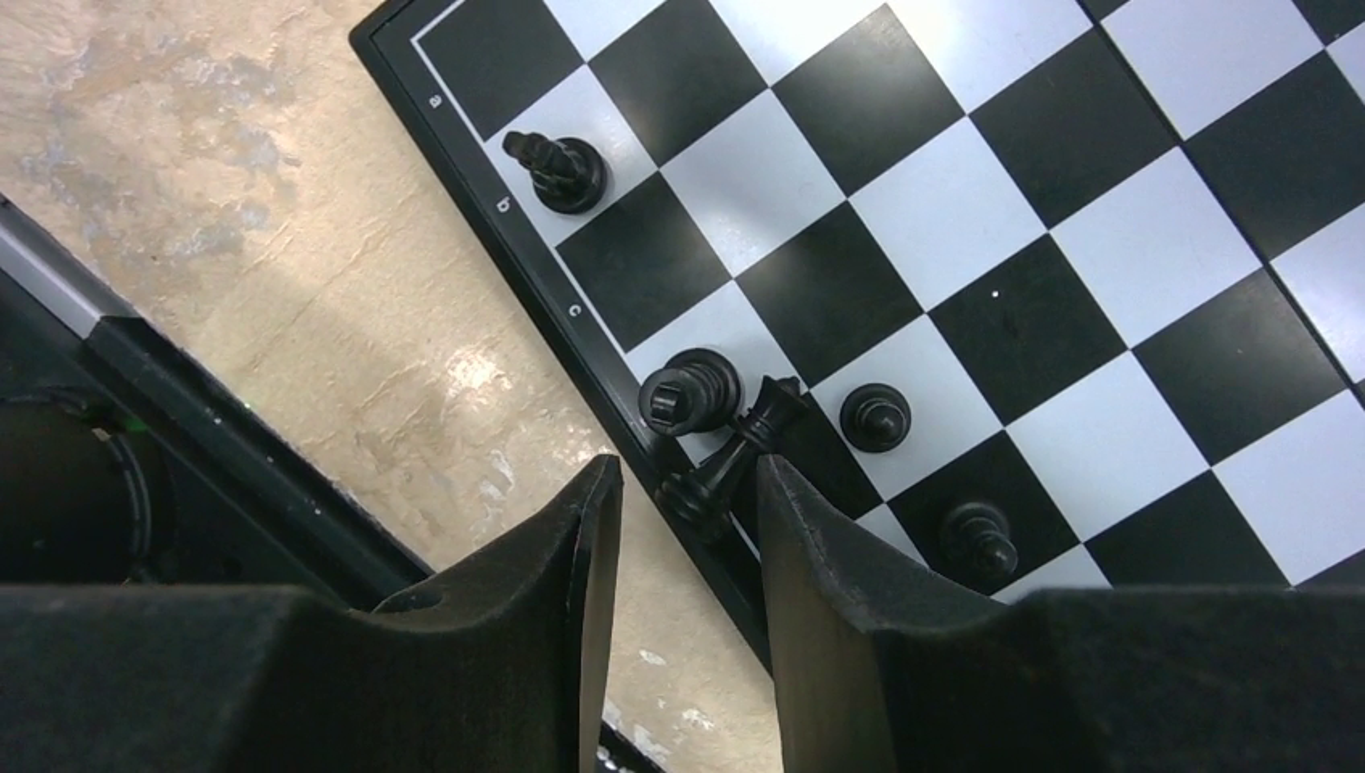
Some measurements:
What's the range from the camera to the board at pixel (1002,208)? 15.5 centimeters
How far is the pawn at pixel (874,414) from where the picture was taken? 15.4 centimeters
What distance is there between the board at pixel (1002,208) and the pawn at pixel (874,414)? 5.4 centimeters
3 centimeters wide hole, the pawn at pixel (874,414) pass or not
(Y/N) Y
